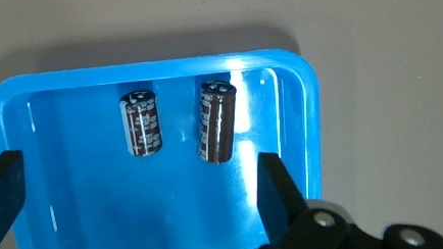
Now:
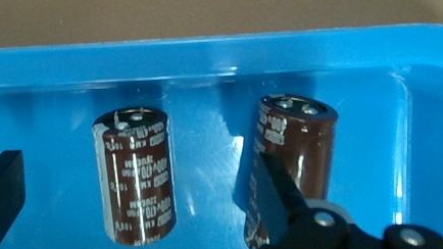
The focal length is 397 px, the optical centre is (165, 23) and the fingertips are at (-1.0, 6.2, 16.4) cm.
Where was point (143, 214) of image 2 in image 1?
[146, 141]
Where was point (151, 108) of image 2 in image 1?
[147, 91]
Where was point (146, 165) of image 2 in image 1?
[146, 119]
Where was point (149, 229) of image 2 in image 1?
[149, 148]
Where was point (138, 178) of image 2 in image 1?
[142, 125]
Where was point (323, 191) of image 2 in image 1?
[231, 127]
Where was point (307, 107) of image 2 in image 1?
[222, 88]
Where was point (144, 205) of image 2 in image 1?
[146, 137]
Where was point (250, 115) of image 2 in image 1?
[198, 92]
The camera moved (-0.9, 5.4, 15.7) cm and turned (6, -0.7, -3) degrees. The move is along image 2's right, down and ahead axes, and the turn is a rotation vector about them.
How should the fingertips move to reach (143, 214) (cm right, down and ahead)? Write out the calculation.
In image 1: (146, 141)
Lens distortion: small, but the parallax is too slight for a reliable depth
Depth ≈ 14.8 cm
Right of the camera = (x - centre x) · depth / focal length = (143 - 165) · 14.8 / 397 = -0.8 cm
Down from the camera = (y - centre y) · depth / focal length = (214 - 23) · 14.8 / 397 = 7.1 cm
Offset = (right, down, depth) - fingertips = (-0.8, 7.1, 14.8) - (-1.0, 6.2, 16.4) = (0.2, 0.9, -1.6) cm
If I closed now, would that point be between the fingertips? yes
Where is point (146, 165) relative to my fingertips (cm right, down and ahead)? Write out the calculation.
In image 1: (146, 119)
Lens distortion: small
Corrected for the turn = (146, 119) rotated by (-6, 0.7, 3) degrees = (144, 163)
Shift in x = 144 - 146 = -2 px, too small to triangulate
Depth ≈ 14.7 cm
Right of the camera = (x - centre x) · depth / focal length = (146 - 165) · 14.7 / 397 = -0.7 cm
Down from the camera = (y - centre y) · depth / focal length = (165 - 23) · 14.7 / 397 = 5.3 cm
Offset = (right, down, depth) - fingertips = (-0.7, 5.3, 14.7) - (-1.0, 6.2, 16.4) = (0.3, -0.9, -1.7) cm
If I closed now, would that point be between the fingertips? maybe
